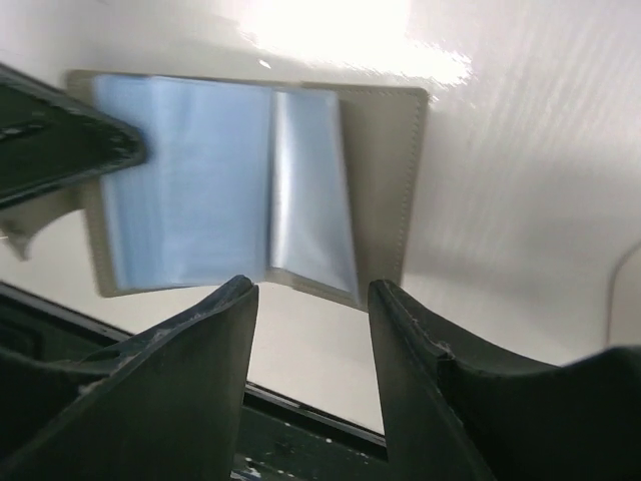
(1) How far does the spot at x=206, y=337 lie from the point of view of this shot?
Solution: 90 mm
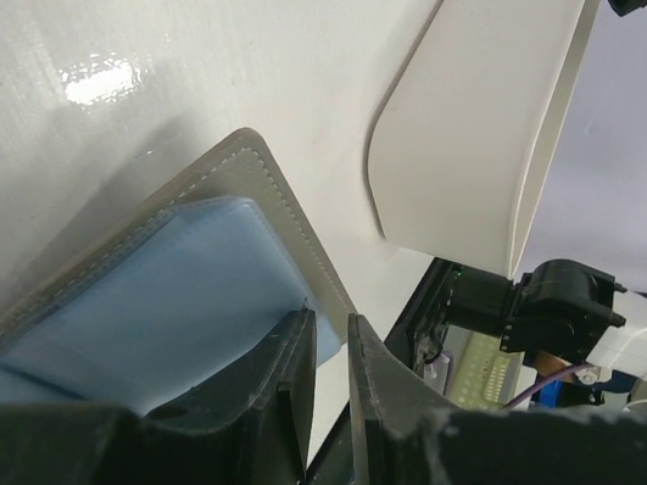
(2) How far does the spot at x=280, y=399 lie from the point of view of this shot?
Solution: 89 mm
